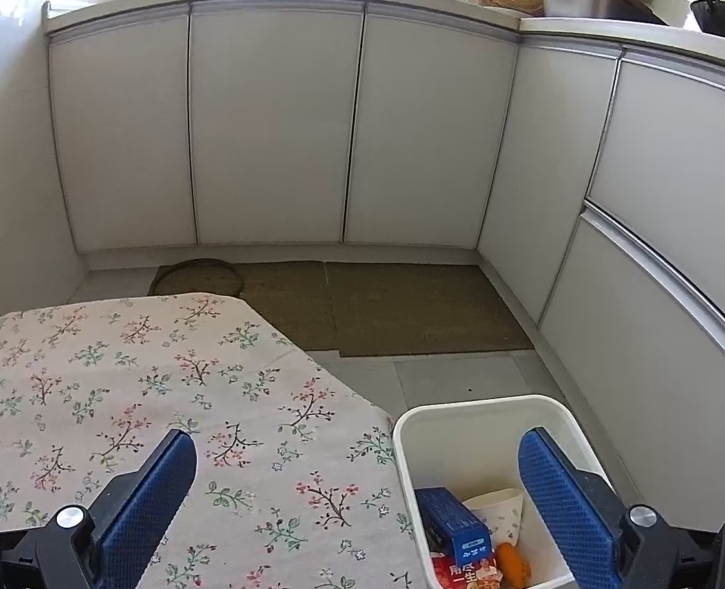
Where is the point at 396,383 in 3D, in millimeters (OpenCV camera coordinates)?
(71, 184, 810)

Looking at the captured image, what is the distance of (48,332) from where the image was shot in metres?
0.427

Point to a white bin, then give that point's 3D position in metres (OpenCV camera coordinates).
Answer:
(478, 424), at (0.137, 0.151, 0.437)

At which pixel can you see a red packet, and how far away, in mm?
(465, 579), 391 mm

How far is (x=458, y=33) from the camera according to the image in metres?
0.818

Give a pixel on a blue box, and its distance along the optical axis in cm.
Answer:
[453, 522], 42.7 cm

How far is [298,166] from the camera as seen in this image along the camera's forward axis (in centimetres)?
97.1

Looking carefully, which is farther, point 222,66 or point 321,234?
point 321,234

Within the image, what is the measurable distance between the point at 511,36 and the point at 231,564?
1.169 metres

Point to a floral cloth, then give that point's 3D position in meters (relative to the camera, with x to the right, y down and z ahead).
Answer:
[115,393], at (-0.275, 0.105, 0.371)

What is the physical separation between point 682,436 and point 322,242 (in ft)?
3.185

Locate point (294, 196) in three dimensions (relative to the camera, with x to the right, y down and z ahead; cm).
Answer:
(-17.6, -25.9, 101.3)

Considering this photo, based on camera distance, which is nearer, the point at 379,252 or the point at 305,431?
the point at 305,431

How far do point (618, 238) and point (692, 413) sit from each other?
0.329 meters

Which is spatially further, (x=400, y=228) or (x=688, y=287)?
(x=400, y=228)

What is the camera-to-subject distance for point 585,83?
635 millimetres

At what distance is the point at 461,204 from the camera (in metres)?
1.098

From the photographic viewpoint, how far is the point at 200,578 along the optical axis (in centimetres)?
23.7

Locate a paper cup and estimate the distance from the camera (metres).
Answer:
(501, 512), 0.455 metres

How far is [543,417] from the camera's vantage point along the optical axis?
0.440m

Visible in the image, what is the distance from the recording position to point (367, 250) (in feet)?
3.824

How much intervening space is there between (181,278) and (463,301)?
2.602 feet
